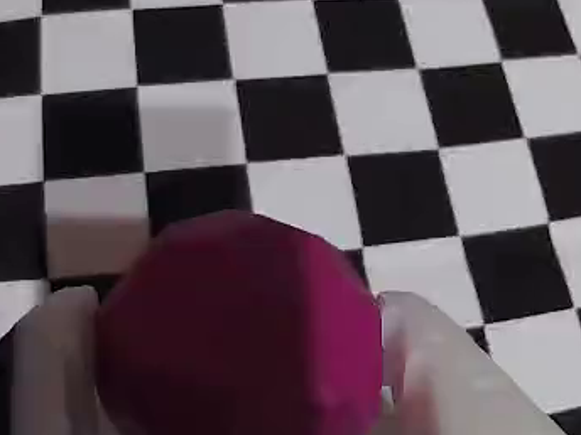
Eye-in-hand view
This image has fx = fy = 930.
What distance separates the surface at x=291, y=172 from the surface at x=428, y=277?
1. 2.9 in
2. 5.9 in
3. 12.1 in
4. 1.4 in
4
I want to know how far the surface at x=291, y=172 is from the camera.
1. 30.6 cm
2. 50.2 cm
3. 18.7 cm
3
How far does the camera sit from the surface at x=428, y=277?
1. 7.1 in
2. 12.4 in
1
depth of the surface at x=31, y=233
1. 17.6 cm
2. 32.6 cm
1
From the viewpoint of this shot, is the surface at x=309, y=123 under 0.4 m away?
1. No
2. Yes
2
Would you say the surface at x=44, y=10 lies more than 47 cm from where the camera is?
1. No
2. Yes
1
